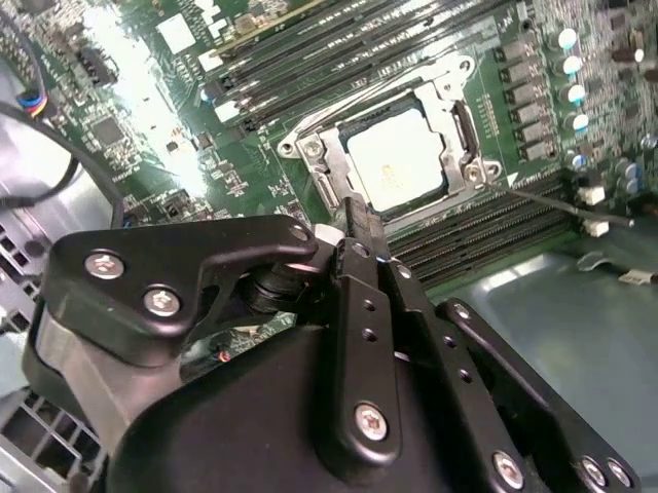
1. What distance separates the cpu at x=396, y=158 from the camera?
205 mm
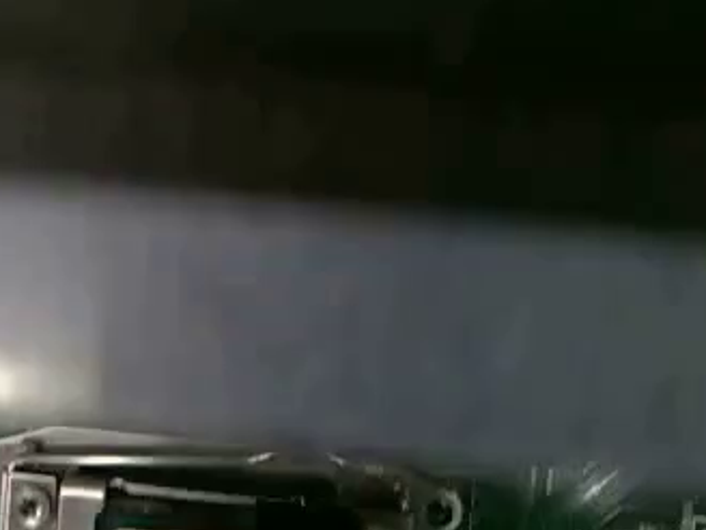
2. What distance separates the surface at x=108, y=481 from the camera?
171 mm
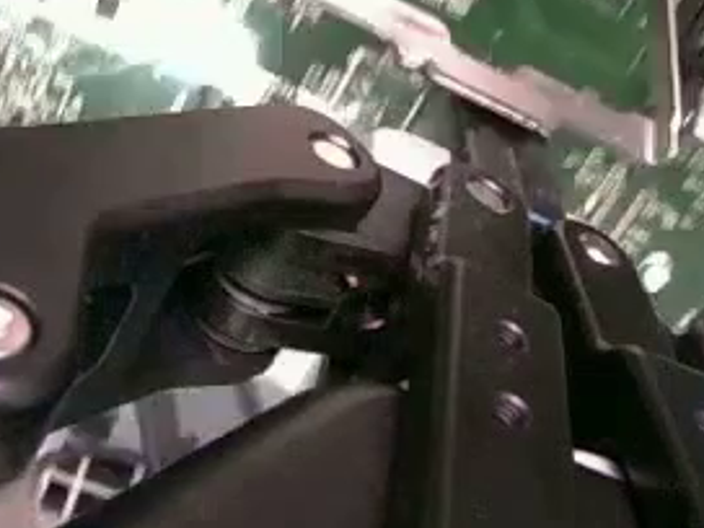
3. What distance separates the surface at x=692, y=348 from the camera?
118 mm
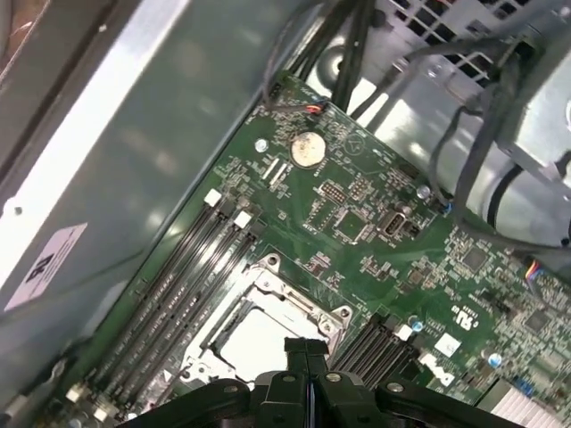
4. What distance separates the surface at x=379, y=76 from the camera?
222 mm
